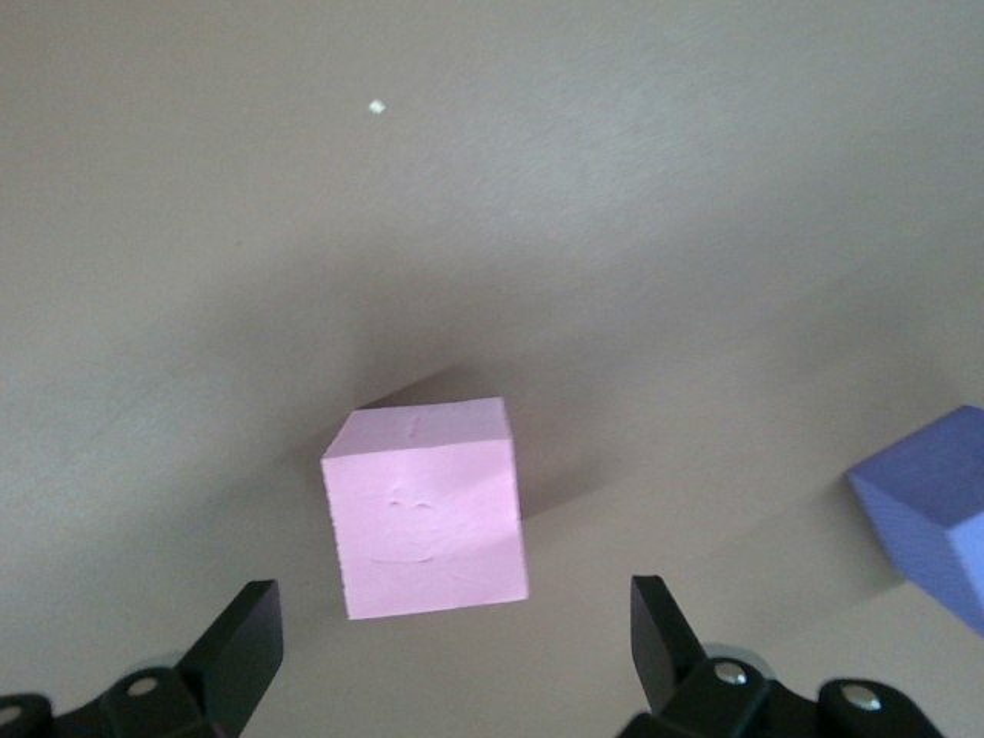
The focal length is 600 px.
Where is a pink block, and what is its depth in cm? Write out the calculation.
Pixel: (418, 477)
Opposite edges: (332, 517), (517, 497)
Size in pixels = √((517 − 332)² + (517 − 497)²) = 186 px
Physical size ≈ 6.3 cm
Distance = focal length × physical size ÷ size in pixels = 600 × 6.3 ÷ 186 = 20.3 cm
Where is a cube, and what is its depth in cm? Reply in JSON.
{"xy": [920, 488], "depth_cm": 23.3}
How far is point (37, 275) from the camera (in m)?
0.23
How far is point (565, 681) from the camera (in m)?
0.28
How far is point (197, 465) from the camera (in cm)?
25.3
